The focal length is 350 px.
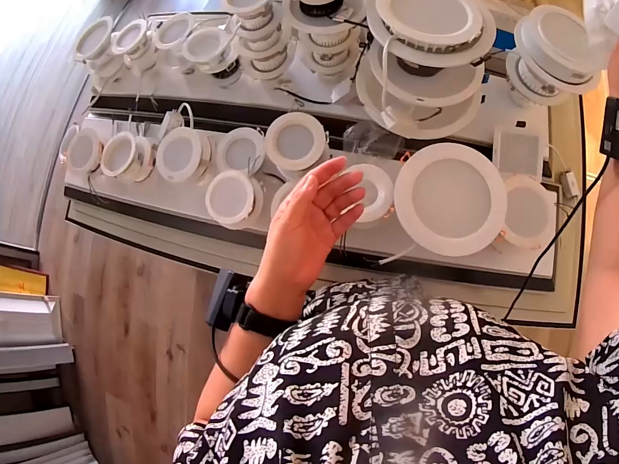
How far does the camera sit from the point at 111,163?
20.90 inches

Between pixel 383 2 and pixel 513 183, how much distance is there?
13.81 inches

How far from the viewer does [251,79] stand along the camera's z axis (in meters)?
0.630

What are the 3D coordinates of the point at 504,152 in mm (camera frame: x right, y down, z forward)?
(346, -144, 541)

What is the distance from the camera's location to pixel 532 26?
38.1 centimetres

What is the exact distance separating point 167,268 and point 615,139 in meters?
1.515

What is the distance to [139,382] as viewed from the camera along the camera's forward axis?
135.0 centimetres

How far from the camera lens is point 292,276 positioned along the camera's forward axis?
1.173 feet

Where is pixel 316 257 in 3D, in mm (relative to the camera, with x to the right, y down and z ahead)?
(7, 27, 381)

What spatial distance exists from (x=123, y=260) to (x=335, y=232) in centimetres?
137.2

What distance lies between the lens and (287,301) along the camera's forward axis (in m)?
0.362

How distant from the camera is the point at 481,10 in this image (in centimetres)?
34.4

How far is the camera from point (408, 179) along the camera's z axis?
47.4 cm

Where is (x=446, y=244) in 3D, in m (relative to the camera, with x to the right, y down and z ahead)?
(0.190, 0.020, 0.457)

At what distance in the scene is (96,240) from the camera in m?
1.422

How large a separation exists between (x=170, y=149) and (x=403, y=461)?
543 millimetres

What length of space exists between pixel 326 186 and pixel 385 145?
0.261m
